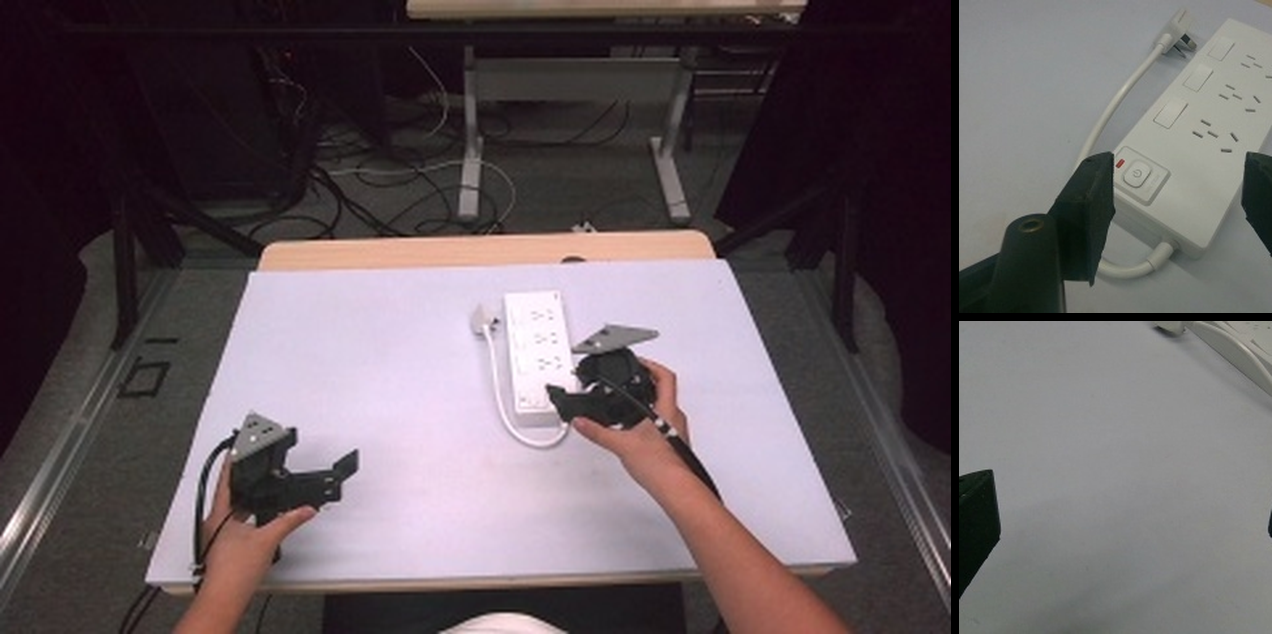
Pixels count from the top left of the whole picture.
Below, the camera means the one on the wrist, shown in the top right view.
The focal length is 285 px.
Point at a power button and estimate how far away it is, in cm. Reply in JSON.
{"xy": [1138, 177], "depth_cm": 18.4}
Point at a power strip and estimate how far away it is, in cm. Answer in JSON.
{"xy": [1228, 111], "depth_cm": 21.8}
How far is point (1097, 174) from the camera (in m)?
0.08
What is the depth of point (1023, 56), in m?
0.27
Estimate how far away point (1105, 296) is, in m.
0.17
